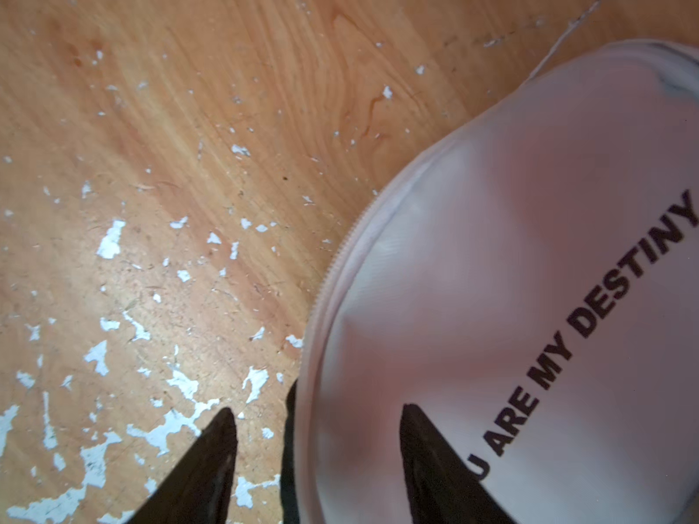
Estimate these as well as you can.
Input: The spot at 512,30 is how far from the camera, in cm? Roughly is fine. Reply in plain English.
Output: Looking through the camera, the spot at 512,30 is about 15 centimetres away.
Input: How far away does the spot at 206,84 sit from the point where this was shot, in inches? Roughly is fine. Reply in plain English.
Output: The spot at 206,84 appears at a camera distance of 5 inches.
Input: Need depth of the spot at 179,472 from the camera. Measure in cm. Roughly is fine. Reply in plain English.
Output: The estimated depth of the spot at 179,472 from the camera is 7 centimetres.
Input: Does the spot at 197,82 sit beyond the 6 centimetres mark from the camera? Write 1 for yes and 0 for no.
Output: 1
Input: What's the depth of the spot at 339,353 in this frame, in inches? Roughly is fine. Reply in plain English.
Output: Along the camera's viewing axis, the spot at 339,353 is 4 inches out.
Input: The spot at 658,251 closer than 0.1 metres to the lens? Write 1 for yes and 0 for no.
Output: 0
